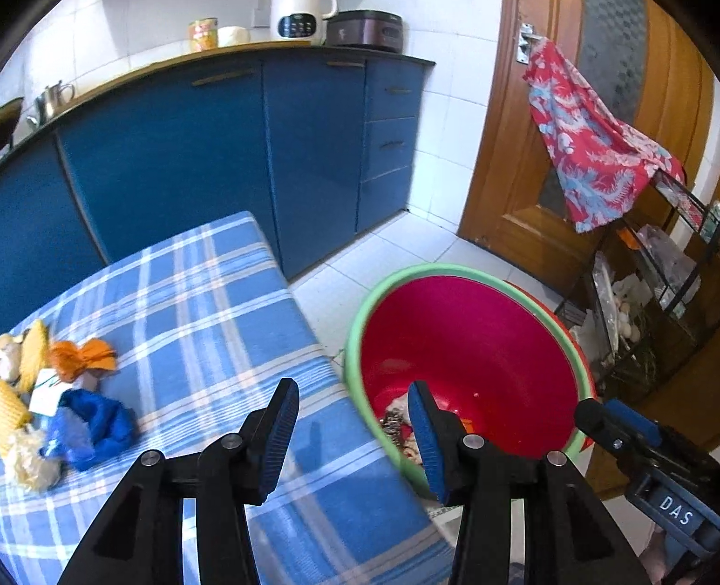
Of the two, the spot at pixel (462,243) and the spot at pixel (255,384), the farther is the spot at pixel (462,243).
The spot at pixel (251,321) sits 8.9 inches from the camera.
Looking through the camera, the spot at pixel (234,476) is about 2.4 inches away.
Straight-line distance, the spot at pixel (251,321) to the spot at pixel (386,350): 7.4 inches.
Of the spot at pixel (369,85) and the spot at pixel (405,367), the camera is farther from the spot at pixel (369,85).
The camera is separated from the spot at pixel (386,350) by 14.1 inches.
